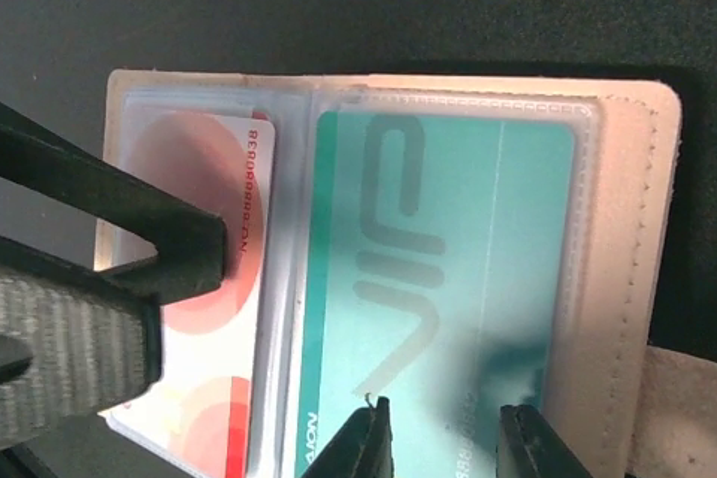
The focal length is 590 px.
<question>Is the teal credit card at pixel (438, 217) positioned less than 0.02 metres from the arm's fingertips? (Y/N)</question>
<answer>N</answer>
